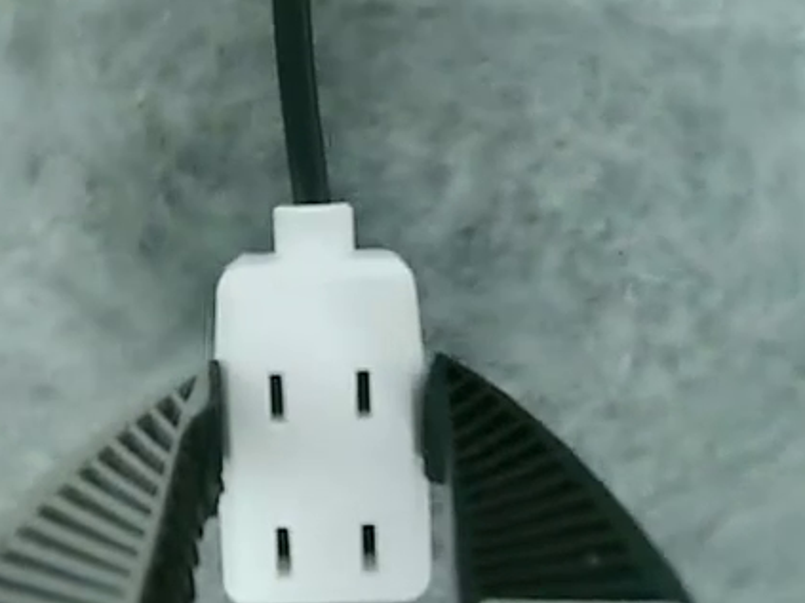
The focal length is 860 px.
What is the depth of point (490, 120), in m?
0.13
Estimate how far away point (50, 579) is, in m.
0.08
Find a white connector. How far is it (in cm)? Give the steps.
Pixel: (318, 328)
Edges: (227, 408), (417, 402)
Apparent size = √((417 − 227)² + (408 − 402)²) = 190 px
Real size ≈ 2.6 cm
Distance from the camera = focal length × real size ÷ apparent size = 860 × 2.6 ÷ 190 = 11.8 cm
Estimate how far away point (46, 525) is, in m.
0.09
